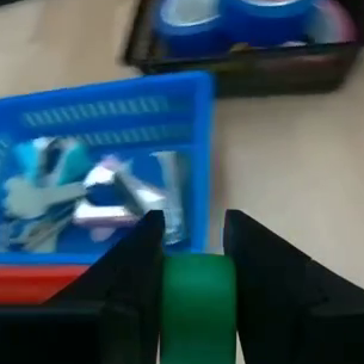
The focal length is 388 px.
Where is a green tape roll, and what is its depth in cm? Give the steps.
Location: (196, 297)
Opposite edges: (162, 312), (235, 312)
Apparent span = 235 − 162 = 73 px
Real span ≈ 1.6 cm
Depth = focal length × real span / apparent span = 388 × 1.6 / 73 = 8.5 cm
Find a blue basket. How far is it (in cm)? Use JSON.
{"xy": [10, 168], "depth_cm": 26.5}
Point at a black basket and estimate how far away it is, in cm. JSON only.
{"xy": [249, 61], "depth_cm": 24.0}
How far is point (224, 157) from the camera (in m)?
0.256
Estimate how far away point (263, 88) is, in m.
0.265
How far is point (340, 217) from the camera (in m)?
0.214
